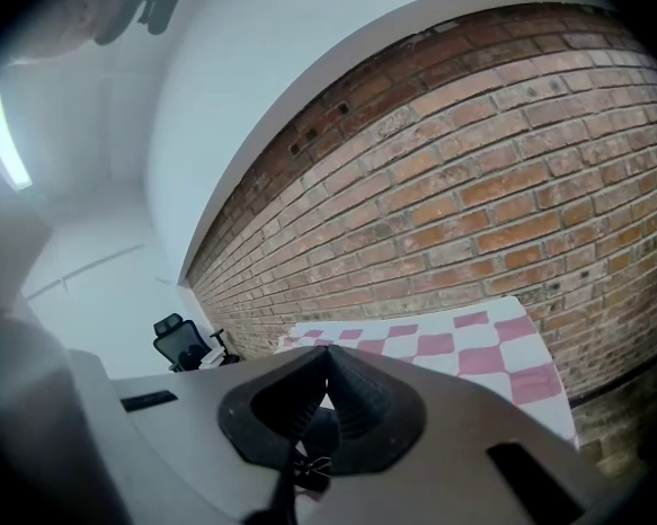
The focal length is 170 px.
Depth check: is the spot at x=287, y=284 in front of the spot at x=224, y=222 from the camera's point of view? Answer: Yep
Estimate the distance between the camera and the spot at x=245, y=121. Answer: Depth: 14.7 inches.
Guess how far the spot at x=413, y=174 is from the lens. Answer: About 13.8 inches.
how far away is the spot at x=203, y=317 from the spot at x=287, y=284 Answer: Looks like 80.1 inches.
